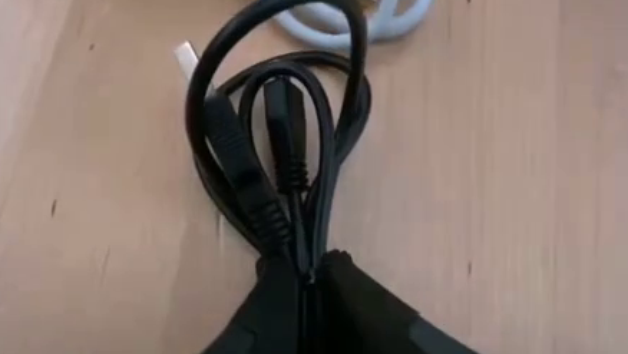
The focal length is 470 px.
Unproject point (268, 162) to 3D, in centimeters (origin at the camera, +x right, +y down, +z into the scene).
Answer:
(-1.1, -0.3, 10.8)

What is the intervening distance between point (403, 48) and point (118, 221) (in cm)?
7.6

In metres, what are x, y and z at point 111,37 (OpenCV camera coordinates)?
(-0.048, -0.033, 0.107)

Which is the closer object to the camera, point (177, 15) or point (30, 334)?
point (30, 334)

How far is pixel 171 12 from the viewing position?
0.110 metres

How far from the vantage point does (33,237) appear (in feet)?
0.308

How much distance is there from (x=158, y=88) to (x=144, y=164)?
1.8 centimetres

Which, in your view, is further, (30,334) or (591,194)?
(591,194)

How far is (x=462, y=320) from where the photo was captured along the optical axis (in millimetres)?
99

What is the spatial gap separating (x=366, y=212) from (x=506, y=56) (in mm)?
51

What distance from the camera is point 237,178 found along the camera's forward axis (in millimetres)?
95

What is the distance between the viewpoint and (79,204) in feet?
0.317

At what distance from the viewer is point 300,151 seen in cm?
10.2

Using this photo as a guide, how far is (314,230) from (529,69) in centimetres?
6.5

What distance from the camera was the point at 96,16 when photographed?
0.356 ft

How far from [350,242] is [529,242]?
0.039m

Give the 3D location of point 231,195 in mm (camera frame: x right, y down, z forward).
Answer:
(-18, 4, 98)

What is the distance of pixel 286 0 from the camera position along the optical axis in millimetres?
96

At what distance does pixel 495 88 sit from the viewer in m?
0.113

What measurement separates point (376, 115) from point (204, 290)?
0.054 meters
